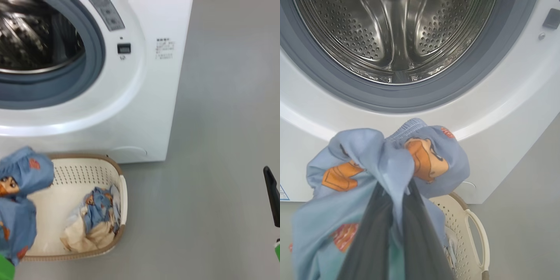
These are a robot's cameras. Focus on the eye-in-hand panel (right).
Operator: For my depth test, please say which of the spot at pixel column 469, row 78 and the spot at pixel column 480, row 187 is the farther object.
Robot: The spot at pixel column 480, row 187, by depth.
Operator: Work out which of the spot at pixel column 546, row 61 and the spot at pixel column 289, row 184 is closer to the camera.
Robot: It's the spot at pixel column 546, row 61.
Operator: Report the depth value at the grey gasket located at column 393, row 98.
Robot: The depth is 31.1 centimeters.
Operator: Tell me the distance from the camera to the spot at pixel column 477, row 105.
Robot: It's 33.8 centimeters away.
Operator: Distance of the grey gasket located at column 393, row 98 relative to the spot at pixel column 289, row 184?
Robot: It's about 30.8 centimeters.
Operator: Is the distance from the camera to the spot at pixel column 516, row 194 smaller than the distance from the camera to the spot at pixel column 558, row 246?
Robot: nope
